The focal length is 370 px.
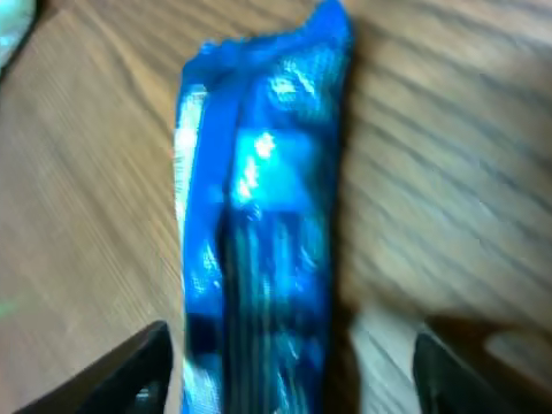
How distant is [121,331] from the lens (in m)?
0.18

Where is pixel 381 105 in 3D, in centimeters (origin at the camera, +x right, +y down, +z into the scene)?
(2.8, -2.7, 9.7)

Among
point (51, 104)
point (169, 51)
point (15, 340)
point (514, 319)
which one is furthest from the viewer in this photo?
point (15, 340)

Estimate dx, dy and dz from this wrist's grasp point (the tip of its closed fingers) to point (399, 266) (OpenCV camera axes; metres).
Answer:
(0.029, -0.019, 0.003)

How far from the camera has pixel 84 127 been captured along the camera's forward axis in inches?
7.42

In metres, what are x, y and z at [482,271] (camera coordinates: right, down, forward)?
(0.049, 0.015, 0.086)

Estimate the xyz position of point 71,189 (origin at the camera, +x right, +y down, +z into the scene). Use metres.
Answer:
(-0.108, -0.010, 0.202)

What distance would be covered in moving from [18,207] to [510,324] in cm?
27.6

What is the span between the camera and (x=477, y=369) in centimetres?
6.6

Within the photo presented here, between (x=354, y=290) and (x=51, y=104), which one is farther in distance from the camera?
(x=51, y=104)

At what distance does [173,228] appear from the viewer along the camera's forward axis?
0.15 meters

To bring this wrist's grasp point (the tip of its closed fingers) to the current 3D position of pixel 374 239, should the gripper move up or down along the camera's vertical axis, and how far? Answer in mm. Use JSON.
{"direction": "up", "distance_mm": 25}

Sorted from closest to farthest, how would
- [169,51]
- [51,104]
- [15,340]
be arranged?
[169,51] < [51,104] < [15,340]

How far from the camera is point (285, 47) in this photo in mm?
95

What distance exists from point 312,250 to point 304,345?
2.5cm

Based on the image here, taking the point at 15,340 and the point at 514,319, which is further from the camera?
the point at 15,340

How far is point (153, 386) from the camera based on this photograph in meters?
0.09

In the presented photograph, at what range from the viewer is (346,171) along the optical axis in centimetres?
10.5

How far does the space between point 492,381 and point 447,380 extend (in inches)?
0.52

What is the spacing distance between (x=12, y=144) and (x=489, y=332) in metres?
0.28

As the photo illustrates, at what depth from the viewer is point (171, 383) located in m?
0.16

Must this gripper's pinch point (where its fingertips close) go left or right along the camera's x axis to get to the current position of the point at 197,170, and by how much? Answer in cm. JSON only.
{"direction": "left", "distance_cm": 2.3}

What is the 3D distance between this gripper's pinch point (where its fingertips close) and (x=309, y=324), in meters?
0.006

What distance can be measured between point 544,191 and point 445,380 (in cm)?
4.5

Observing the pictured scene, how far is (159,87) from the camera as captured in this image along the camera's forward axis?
151 millimetres

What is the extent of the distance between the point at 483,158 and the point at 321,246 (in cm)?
4.3

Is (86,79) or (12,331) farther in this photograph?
(12,331)
